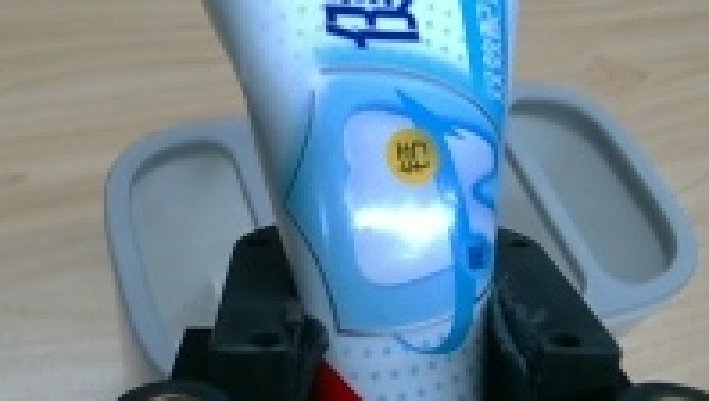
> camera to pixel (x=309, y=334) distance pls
84 mm
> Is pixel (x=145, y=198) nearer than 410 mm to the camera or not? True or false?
true
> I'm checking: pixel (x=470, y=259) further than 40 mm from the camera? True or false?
true
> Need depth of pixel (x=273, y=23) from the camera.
86 mm
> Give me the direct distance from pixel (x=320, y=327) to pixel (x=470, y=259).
18 mm
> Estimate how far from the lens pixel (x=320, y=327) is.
85 mm
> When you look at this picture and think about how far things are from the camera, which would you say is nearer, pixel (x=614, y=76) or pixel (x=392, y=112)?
pixel (x=392, y=112)
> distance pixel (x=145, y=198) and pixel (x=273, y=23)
113 mm
